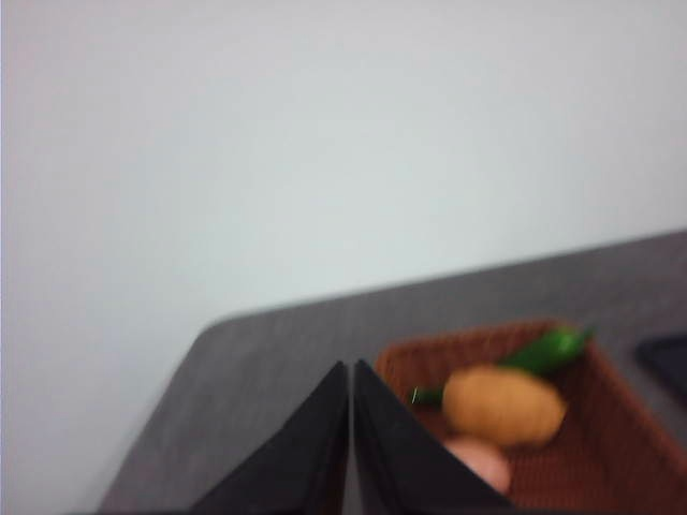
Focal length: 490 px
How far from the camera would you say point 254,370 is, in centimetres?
Around 64 cm.
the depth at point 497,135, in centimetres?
I'd say 72 cm.
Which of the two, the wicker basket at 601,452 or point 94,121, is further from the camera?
Point 94,121 sits farther back.
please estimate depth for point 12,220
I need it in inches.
28 in.
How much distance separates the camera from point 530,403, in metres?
Point 530,403 sits about 0.38 m away.
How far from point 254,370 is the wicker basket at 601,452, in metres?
Just about 0.41 m.
